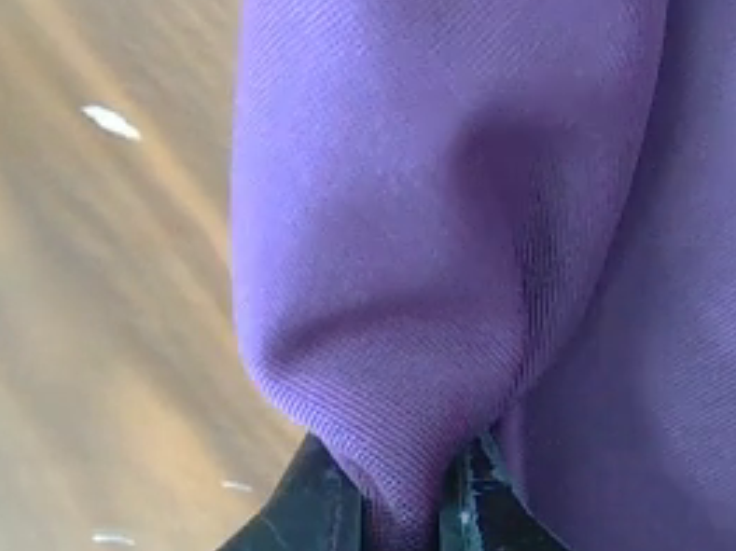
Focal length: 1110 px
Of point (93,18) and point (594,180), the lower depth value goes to point (594,180).
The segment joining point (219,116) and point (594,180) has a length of 78 mm.
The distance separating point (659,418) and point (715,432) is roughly 7 mm.
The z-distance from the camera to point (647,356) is 126 mm.
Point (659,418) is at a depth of 126 mm.
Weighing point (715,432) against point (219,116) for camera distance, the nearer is point (715,432).
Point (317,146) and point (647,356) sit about 46 mm from each other.
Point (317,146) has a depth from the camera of 110 mm.
